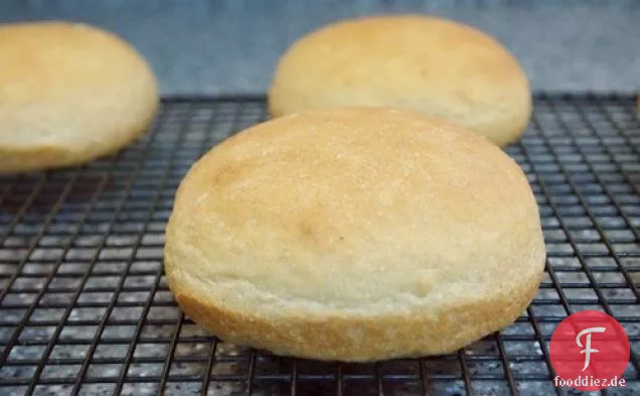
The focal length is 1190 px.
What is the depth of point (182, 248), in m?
0.339
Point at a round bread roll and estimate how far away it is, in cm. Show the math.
Location: (355, 238)
Edge pixels: (168, 238), (539, 235)
Size in the image = sqrt((539 - 168)**2 + (238 - 235)**2) = 371 px
Physical size ~ 10.2 cm
Distance = focal length * physical size / size in the image = 1190 * 10.2 / 371 = 32.7 cm
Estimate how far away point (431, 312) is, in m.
0.319
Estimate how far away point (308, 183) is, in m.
0.336
